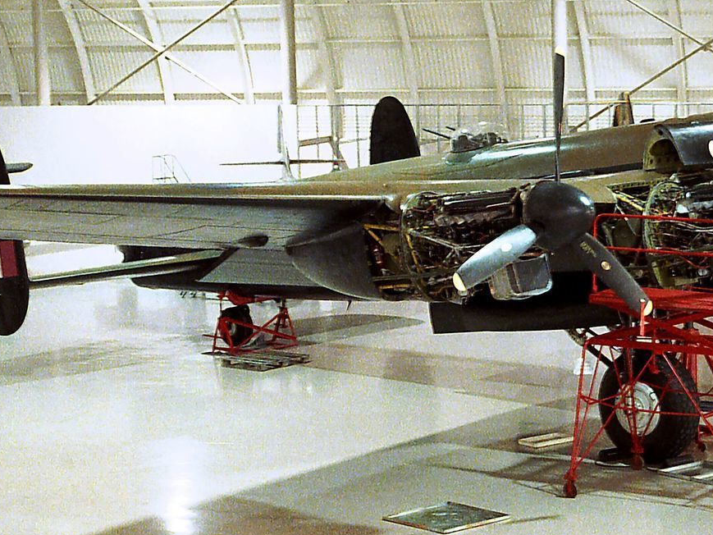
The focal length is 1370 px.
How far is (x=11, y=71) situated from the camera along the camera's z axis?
44734mm

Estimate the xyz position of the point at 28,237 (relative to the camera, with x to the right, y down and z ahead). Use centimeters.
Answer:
(-281, -26, 1205)

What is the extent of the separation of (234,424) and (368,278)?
5.06m

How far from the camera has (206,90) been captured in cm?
4263

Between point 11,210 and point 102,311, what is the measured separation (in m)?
15.6

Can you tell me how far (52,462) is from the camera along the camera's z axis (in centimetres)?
1547

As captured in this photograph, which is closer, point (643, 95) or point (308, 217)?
point (308, 217)

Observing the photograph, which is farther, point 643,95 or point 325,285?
point 643,95

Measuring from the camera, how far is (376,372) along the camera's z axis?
20.0m

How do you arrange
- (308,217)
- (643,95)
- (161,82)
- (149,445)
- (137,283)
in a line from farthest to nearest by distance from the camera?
(161,82)
(643,95)
(137,283)
(149,445)
(308,217)

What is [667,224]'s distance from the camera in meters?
14.0

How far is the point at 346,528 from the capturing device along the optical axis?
12.8 m

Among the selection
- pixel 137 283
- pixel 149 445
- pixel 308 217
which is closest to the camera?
pixel 308 217

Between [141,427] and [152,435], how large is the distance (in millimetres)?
417

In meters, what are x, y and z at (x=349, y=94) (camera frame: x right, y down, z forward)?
(-0.21, -5.14, 40.80)

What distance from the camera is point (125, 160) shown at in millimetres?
34472

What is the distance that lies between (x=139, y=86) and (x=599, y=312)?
103ft

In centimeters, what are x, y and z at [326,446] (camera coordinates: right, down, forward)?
(-33, 203, 1579)

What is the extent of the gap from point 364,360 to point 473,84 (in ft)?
63.5

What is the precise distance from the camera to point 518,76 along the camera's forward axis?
3789 cm

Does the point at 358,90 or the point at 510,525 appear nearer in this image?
the point at 510,525

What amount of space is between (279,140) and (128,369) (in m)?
12.2

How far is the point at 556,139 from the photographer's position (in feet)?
40.5
